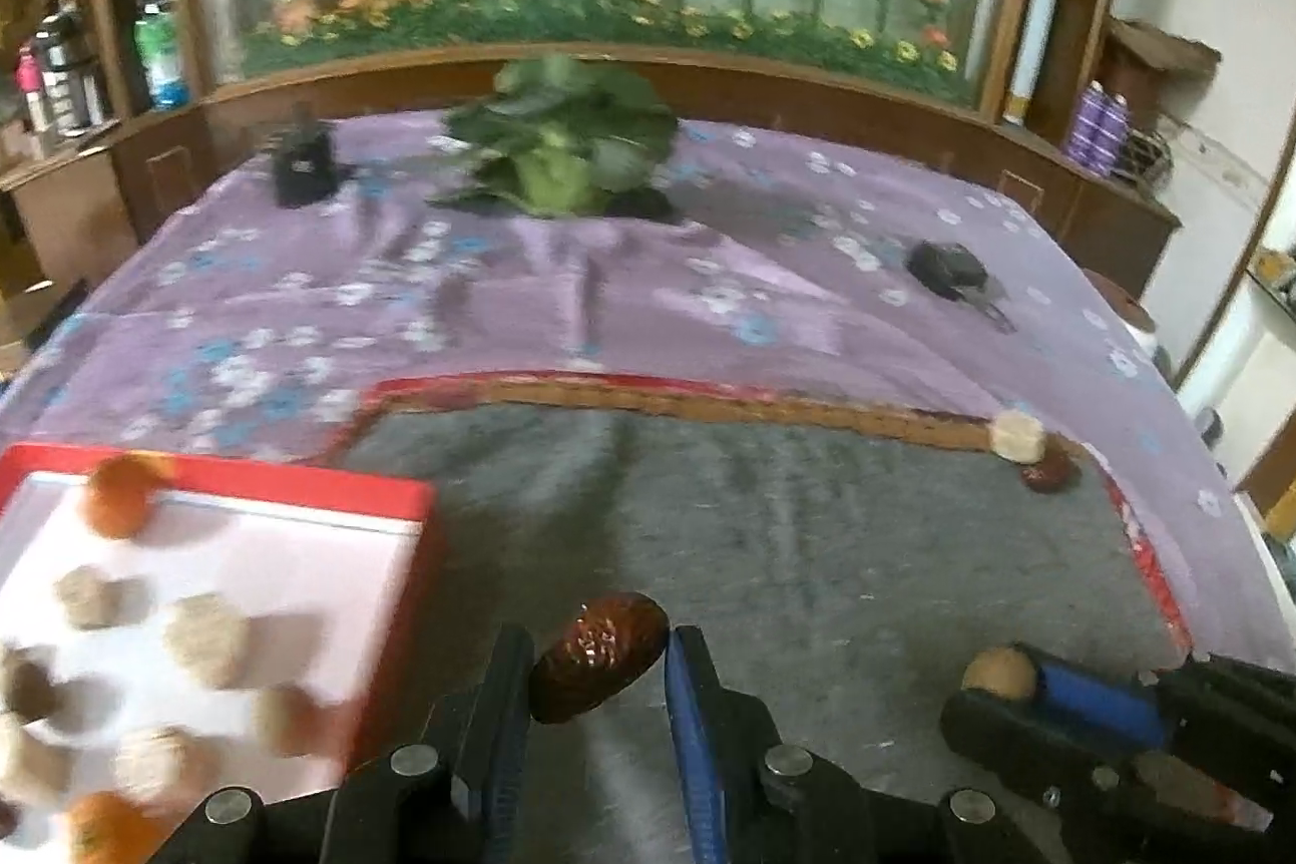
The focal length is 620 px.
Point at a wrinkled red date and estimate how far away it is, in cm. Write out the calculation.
Position in the image: (616, 633)
Edges: (565, 630), (624, 689)
Span in the image = sqrt((624 - 565)^2 + (689 - 630)^2) = 83 px
Actual span: about 1.7 cm
Distance from the camera = focal length * actual span / span in the image = 620 * 1.7 / 83 = 12.7 cm
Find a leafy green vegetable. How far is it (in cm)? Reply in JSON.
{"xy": [566, 136], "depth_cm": 34.9}
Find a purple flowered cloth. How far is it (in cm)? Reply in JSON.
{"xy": [244, 335], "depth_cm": 31.2}
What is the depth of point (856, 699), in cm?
18.6
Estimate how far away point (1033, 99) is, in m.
1.046
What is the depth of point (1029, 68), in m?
0.985
